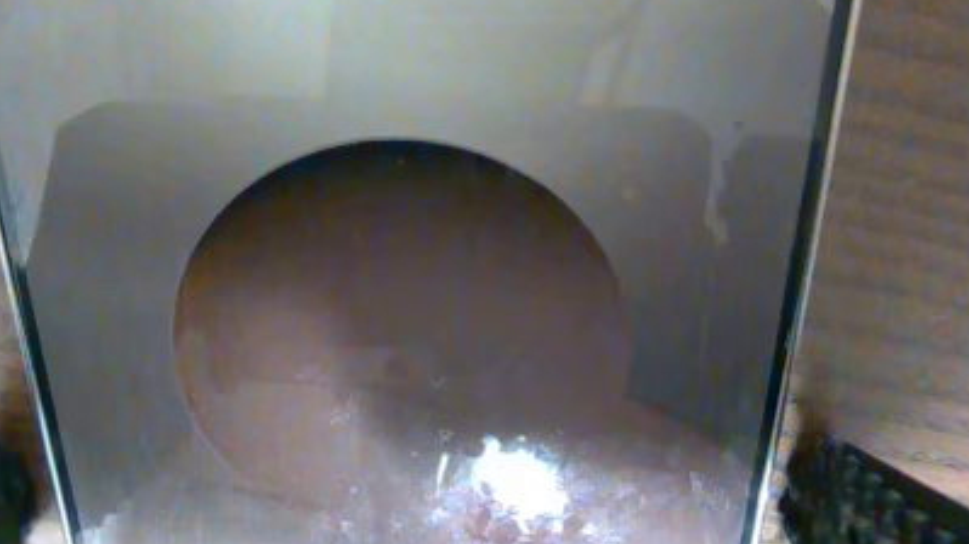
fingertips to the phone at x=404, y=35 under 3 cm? Nope.
